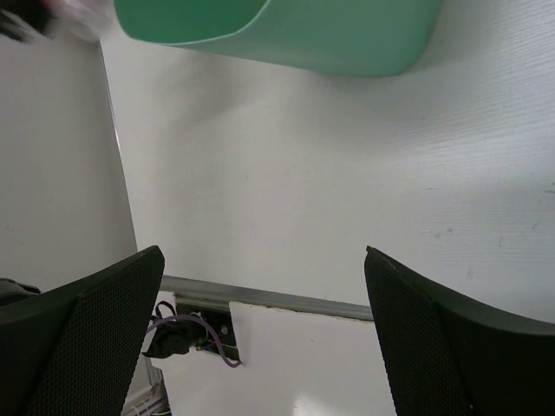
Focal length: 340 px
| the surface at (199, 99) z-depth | 63.5 centimetres. |
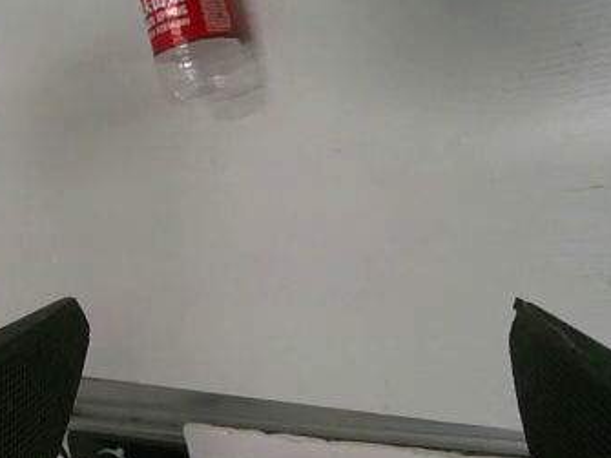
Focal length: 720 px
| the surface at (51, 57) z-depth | 68.1 centimetres. |
